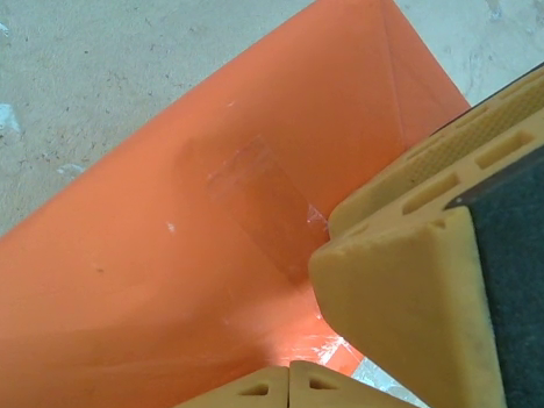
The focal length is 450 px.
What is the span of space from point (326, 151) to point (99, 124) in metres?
0.17

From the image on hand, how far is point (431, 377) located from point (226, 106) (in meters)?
0.07

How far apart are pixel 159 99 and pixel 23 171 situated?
0.08 metres

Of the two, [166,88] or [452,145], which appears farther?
[166,88]

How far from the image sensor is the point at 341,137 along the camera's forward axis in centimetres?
10.5

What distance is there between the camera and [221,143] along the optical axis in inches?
3.87

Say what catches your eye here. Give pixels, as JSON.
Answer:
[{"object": "clear tape", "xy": [259, 204]}]

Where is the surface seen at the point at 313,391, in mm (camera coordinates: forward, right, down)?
(77, 7, 32)

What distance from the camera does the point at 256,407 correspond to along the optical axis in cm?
7.2

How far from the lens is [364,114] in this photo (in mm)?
109

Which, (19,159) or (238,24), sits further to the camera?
(238,24)

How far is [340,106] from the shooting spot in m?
0.11

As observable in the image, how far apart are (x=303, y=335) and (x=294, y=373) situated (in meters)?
0.02

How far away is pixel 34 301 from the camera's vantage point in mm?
87

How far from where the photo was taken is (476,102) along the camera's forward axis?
0.38 m

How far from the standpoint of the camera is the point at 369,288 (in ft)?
0.23

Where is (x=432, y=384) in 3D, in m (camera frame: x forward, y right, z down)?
(0.064, 0.023, 0.026)

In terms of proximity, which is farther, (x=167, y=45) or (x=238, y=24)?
(x=238, y=24)
